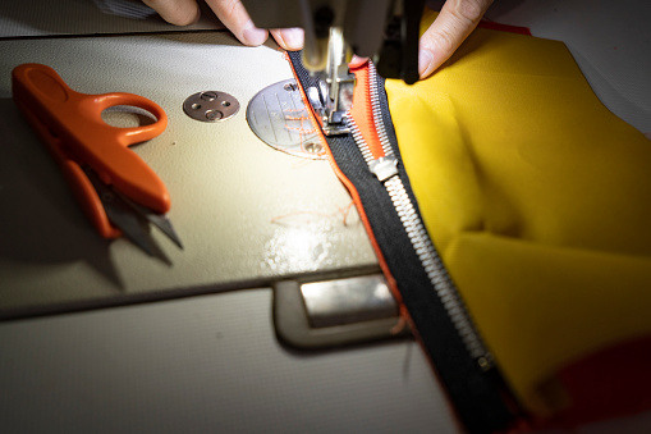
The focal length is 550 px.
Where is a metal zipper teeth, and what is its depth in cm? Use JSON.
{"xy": [420, 232], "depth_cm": 24.2}
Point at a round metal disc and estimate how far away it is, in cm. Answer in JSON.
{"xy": [284, 120], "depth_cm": 28.4}
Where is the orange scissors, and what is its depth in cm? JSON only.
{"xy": [97, 152], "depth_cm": 23.6}
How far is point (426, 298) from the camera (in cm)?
22.4
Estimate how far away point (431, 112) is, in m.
0.271
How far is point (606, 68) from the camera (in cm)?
32.8
